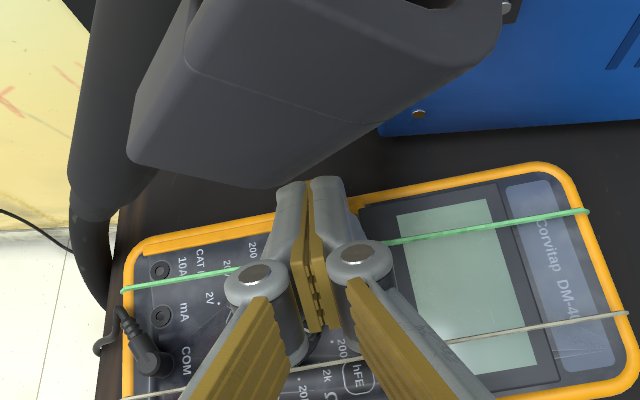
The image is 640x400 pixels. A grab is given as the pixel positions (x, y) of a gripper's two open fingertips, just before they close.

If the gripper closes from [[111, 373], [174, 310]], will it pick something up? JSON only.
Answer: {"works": true}

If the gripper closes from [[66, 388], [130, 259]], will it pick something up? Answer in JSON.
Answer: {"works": false, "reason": "slips"}

